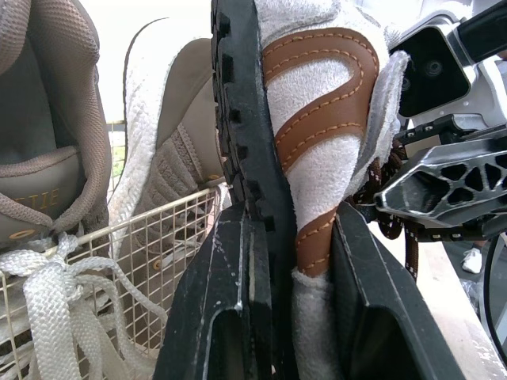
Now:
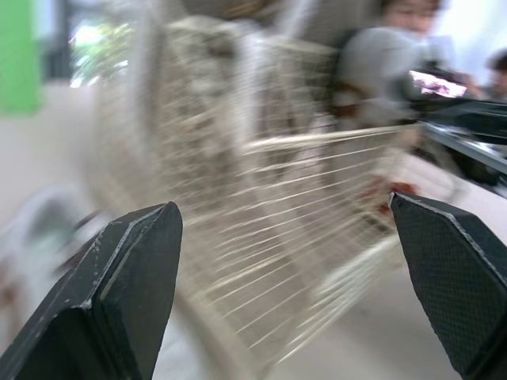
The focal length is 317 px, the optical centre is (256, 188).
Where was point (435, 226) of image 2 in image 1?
on the gripper
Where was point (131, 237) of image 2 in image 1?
on the gripper
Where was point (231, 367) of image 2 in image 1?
out of view
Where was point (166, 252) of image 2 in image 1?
on the gripper
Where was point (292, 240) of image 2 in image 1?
out of view
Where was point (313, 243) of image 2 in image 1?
out of view
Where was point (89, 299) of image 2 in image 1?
on the gripper
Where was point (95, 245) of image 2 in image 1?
on the gripper
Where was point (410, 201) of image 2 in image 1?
on the gripper
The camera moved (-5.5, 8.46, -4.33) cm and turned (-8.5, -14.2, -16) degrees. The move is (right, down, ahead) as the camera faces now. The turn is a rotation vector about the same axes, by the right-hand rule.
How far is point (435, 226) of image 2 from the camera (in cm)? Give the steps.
In image 1: it moves with the camera, so can't triangulate
Depth: about 7.6 cm
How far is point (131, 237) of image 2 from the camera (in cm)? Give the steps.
In image 1: it moves with the camera, so can't triangulate
Depth: about 6.8 cm
